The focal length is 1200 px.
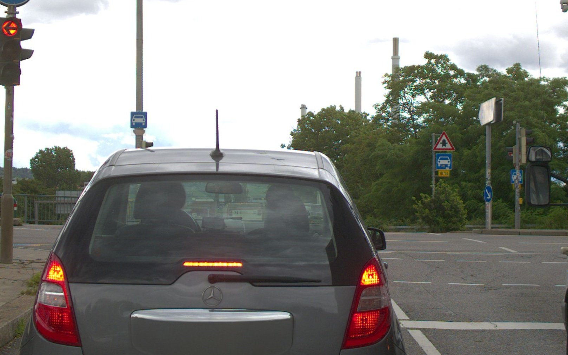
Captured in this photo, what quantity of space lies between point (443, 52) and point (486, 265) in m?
56.5

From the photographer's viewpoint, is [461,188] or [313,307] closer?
[313,307]

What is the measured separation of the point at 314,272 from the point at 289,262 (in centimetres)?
12

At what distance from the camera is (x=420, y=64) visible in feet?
243

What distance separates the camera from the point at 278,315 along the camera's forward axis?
16.7ft

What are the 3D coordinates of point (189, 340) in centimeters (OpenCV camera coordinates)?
(-40, 68, 506)

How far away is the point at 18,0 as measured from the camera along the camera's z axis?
15.3 meters

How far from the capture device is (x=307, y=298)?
17.0 feet

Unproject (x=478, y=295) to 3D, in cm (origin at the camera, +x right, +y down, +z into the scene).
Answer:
(232, 140, 1434)

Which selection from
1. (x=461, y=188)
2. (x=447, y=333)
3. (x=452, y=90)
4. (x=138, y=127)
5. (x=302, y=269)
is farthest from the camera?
(x=452, y=90)

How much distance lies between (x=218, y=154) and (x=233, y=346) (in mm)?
1339

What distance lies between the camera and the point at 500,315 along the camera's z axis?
12399 millimetres

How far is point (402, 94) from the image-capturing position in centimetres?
7376

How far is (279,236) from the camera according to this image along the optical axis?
245 inches

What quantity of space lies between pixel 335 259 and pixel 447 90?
222 feet

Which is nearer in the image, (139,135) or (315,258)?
(315,258)

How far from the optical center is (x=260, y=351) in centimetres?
509

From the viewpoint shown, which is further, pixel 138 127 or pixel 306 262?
pixel 138 127

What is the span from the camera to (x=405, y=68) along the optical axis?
250 feet

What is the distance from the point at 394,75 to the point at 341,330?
237 feet

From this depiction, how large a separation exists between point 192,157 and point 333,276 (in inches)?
42.6

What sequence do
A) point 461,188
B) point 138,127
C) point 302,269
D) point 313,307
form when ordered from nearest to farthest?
1. point 313,307
2. point 302,269
3. point 138,127
4. point 461,188

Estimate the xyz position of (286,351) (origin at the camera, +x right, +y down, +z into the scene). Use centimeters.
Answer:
(1, 73, 506)
